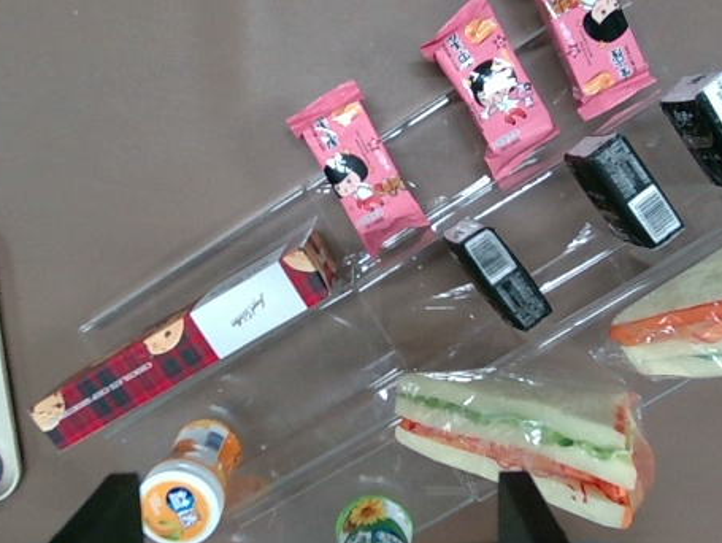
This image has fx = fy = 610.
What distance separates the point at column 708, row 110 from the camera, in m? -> 0.363 metres.
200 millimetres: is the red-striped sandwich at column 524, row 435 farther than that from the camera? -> Yes.
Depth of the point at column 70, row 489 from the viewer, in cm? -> 57.9 centimetres.
